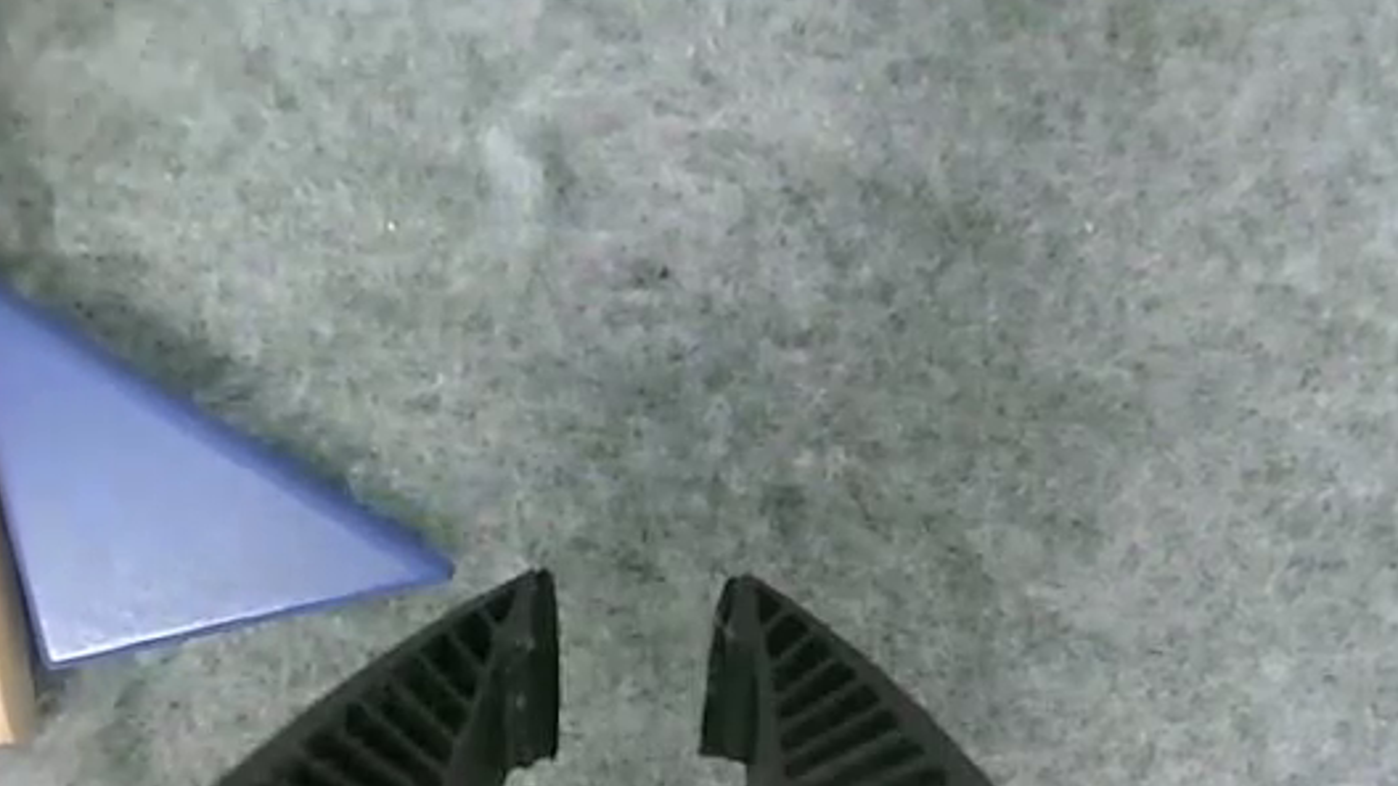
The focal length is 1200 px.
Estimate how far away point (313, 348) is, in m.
0.15
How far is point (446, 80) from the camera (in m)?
0.15
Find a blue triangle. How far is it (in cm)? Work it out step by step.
Location: (154, 525)
Endpoints: (52, 663), (203, 414)
Size in pixels = sqrt((203 - 52)^2 + (663 - 414)^2) = 291 px
Actual size: about 3.3 cm
Depth = focal length * actual size / size in pixels = 1200 * 3.3 / 291 = 13.6 cm
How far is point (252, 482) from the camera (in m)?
0.14
